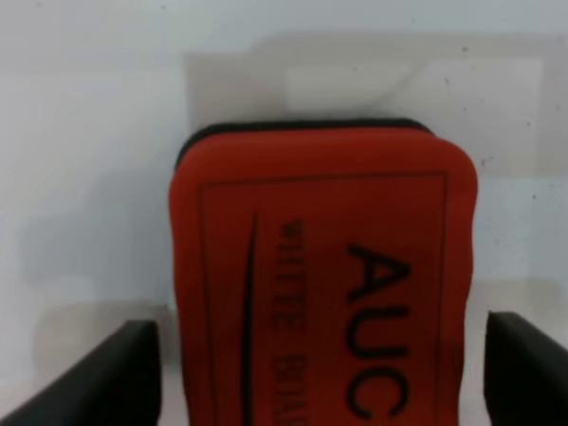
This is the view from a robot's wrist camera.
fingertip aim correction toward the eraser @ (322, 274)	left by 0.0 centimetres, up by 1.6 centimetres
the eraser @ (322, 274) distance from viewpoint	11.6 centimetres
